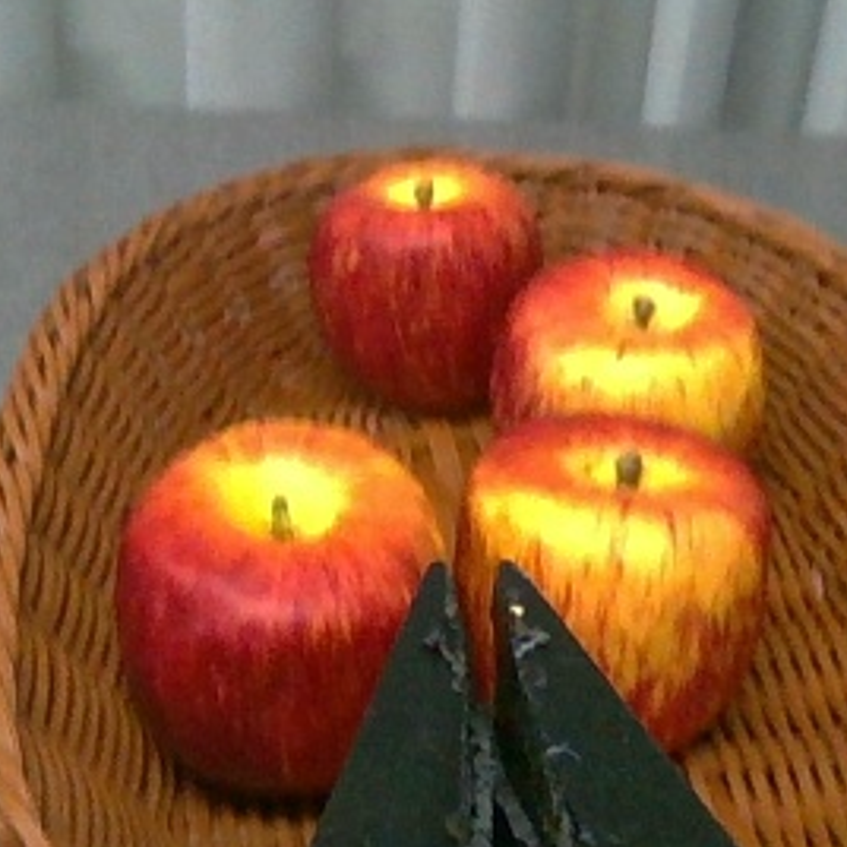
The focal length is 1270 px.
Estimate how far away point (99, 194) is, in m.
0.565
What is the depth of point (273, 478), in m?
0.253
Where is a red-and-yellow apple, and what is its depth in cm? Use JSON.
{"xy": [636, 519], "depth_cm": 24.8}
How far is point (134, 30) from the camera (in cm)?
69.8
